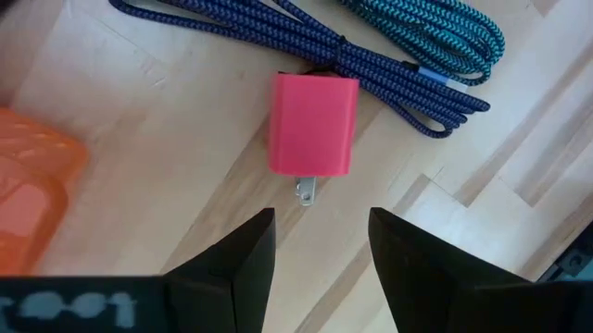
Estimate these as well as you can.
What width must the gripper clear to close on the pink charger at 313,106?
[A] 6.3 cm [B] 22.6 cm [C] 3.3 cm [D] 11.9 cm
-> [C]
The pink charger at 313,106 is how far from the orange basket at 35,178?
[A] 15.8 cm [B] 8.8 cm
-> [B]
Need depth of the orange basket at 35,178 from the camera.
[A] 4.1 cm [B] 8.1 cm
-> [B]
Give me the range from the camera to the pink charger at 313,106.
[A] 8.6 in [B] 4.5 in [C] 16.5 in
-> [B]
